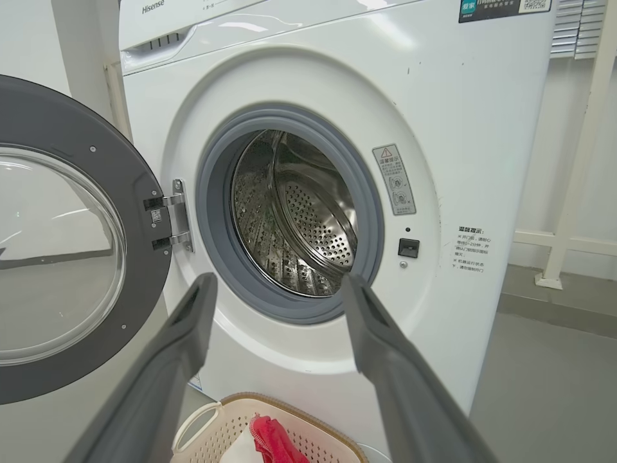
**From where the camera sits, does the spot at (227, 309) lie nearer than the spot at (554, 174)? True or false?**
True.

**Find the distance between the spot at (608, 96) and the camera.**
1.094 m.

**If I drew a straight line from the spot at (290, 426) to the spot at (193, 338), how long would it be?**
0.578 m.

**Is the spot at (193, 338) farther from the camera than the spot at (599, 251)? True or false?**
False.

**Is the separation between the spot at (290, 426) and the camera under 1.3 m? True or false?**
True.

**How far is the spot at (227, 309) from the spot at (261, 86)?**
0.400 m.

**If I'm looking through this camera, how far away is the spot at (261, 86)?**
0.441 m.

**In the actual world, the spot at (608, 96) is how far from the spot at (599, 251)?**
0.492 m.

